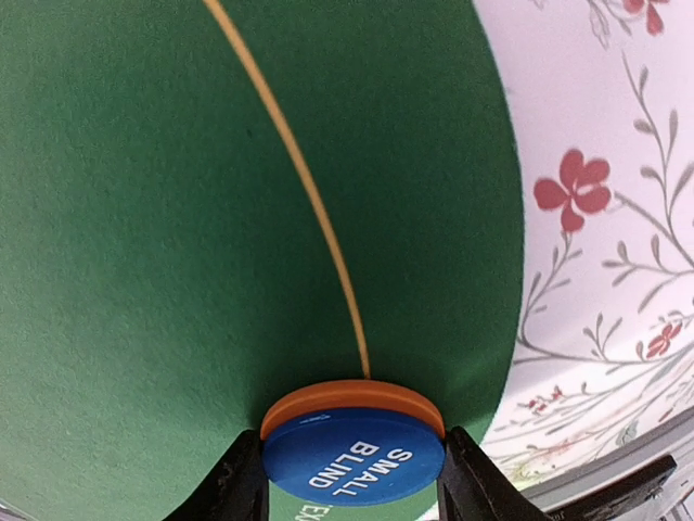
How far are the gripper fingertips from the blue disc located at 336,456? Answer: 0.6 inches.
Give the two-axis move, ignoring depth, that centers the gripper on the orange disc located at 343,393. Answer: Left by 0.1 inches, up by 1.0 inches.
